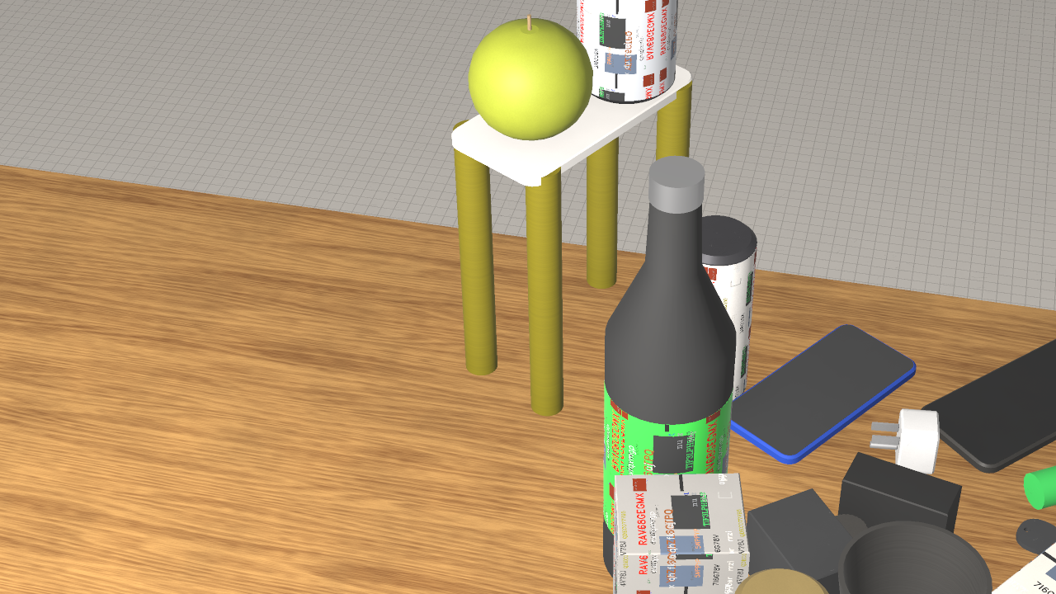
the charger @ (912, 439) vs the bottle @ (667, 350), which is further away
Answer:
charger
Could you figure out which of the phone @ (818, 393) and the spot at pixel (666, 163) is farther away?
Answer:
phone @ (818, 393)
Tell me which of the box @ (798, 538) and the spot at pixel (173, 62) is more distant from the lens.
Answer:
spot at pixel (173, 62)
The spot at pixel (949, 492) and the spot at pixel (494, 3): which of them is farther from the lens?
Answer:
spot at pixel (494, 3)
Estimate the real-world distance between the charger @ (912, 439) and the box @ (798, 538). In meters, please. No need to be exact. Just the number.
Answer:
0.14
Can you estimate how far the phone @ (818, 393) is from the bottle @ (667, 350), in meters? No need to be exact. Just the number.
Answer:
0.29
